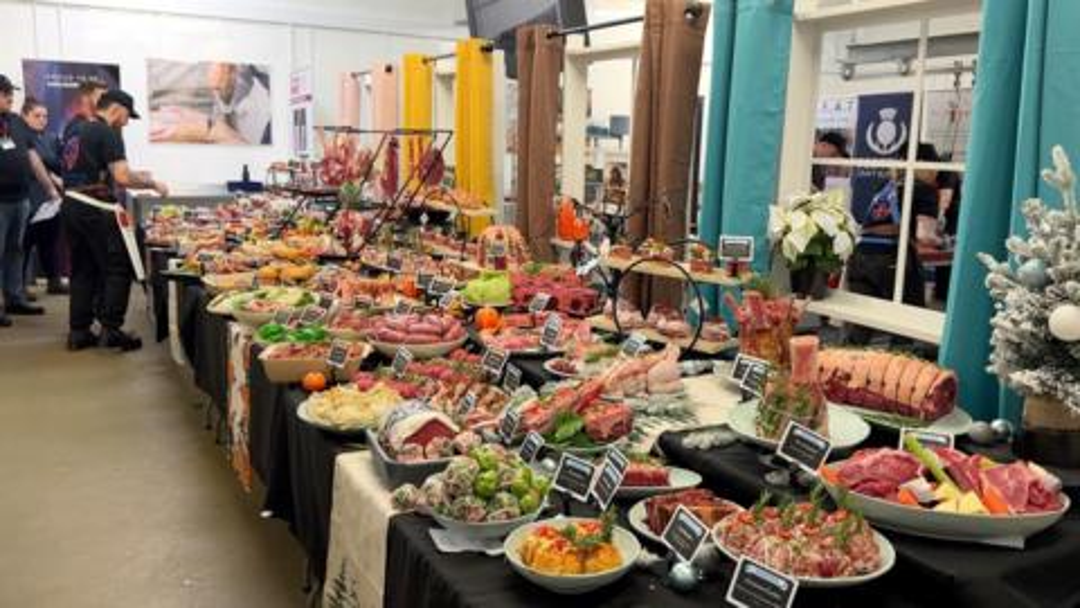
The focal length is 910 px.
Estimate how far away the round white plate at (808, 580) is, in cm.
129.0
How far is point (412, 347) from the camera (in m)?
2.70
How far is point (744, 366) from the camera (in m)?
2.09
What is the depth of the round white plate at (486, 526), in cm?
152.8
